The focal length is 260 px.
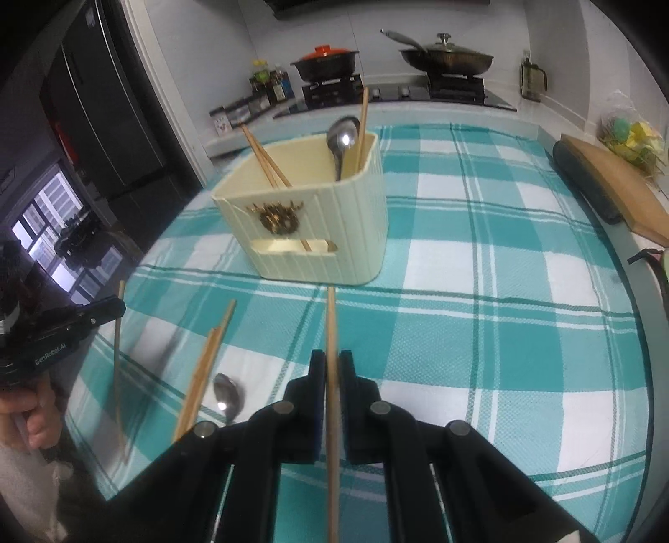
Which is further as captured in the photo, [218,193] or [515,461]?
[218,193]

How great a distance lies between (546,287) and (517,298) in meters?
0.047

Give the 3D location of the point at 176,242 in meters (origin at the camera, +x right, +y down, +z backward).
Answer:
(-0.301, -0.092, -0.434)

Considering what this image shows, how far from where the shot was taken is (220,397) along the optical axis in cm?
20.4

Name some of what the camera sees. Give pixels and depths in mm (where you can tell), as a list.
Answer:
- cream basket (360, 217): 208 mm
- wooden cutting board (606, 180)
- spoon (343, 138): 248 mm

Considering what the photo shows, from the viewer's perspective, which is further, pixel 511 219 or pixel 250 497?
pixel 511 219

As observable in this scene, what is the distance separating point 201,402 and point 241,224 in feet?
0.614

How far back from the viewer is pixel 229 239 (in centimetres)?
38.6

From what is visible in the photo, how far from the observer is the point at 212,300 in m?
0.310

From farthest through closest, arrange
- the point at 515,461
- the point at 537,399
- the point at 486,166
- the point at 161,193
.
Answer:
the point at 161,193 → the point at 486,166 → the point at 537,399 → the point at 515,461

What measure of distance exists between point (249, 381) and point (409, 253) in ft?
0.720

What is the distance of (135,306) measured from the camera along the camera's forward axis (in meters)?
0.352

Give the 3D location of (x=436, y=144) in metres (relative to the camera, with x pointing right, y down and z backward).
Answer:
(0.224, -0.306, -0.448)

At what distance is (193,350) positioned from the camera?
0.879ft

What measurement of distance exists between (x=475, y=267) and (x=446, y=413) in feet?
0.519

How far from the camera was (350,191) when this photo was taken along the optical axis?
185mm

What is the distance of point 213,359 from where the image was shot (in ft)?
0.830

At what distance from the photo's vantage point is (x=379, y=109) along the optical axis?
521 millimetres
